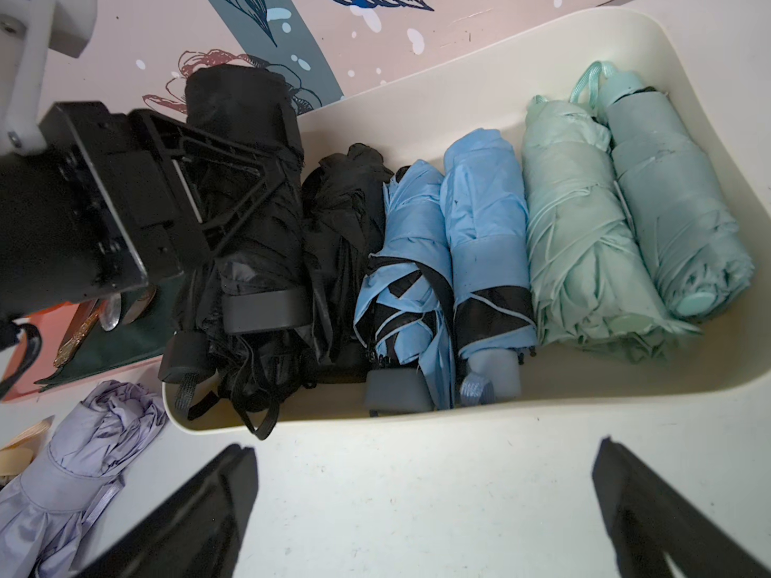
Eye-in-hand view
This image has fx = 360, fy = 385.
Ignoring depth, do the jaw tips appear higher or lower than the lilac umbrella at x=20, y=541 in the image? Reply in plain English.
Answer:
The jaw tips are higher in the image.
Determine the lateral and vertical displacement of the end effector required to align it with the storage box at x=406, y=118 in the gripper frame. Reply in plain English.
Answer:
1.6 cm left and 4.9 cm up to line up with the storage box at x=406, y=118.
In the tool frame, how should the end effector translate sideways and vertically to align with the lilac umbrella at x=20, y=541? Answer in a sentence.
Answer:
The in-plane displacement from the gripper axis to the lilac umbrella at x=20, y=541 amounts to 30.1 cm left and 20.8 cm down.
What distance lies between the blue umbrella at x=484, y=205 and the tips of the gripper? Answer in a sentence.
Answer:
It's 15.7 cm.
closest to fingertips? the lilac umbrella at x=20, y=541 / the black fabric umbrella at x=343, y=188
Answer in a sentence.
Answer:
The closer one is the black fabric umbrella.
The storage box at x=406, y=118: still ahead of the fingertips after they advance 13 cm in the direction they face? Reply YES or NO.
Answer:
YES
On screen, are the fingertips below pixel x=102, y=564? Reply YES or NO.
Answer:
NO.
